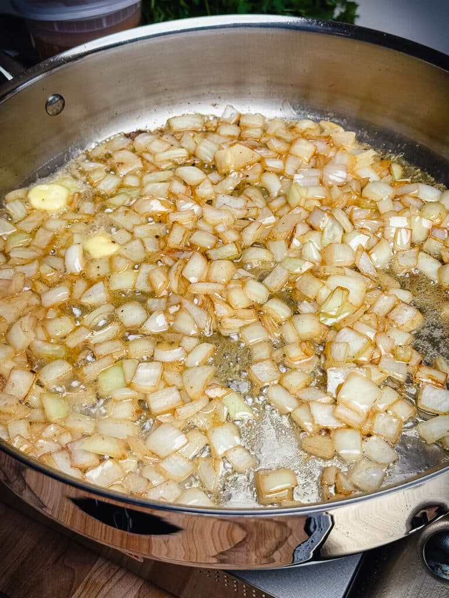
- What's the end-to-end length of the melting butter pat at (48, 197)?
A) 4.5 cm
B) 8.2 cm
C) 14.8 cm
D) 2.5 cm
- D) 2.5 cm
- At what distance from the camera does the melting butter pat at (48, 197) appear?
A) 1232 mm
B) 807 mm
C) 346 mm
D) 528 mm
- D) 528 mm
